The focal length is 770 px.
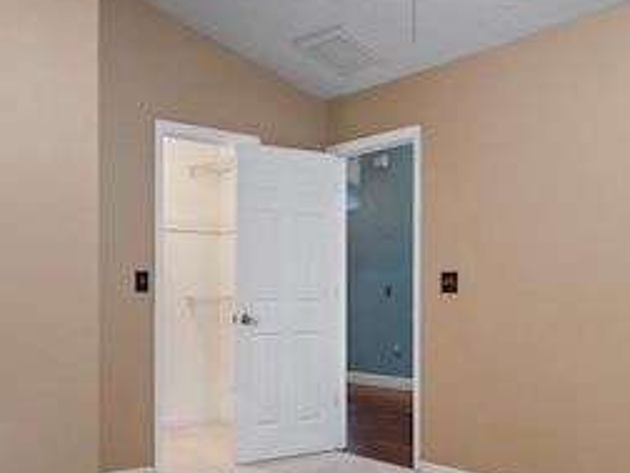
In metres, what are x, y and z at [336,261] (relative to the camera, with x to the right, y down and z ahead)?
(0.14, 0.17, 5.06)

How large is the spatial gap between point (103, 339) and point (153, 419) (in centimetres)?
55

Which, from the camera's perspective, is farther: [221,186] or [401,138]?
[221,186]

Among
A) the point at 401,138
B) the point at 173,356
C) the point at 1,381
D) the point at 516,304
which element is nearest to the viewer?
the point at 1,381

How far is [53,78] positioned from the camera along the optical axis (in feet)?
11.2

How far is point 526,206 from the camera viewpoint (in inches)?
157

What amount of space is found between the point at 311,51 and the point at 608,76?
174cm

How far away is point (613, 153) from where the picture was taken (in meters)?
3.61

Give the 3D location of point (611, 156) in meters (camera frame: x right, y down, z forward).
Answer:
(1.38, -0.36, 3.62)

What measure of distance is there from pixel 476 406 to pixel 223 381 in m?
2.54

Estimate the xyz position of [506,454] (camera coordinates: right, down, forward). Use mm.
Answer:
(1011, 1155, 3990)

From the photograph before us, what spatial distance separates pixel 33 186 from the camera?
10.9 ft

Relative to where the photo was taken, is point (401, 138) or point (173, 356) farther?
point (173, 356)

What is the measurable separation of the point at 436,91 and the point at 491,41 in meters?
0.48

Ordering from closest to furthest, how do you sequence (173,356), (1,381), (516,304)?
(1,381), (516,304), (173,356)

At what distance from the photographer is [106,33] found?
434 centimetres

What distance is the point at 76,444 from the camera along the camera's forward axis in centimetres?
338

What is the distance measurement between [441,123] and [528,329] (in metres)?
1.30

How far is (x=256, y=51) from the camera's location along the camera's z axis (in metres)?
4.80

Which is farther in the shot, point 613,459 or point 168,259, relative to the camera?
point 168,259

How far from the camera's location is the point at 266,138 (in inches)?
196

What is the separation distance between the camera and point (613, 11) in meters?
3.65

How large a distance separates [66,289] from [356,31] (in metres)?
2.11
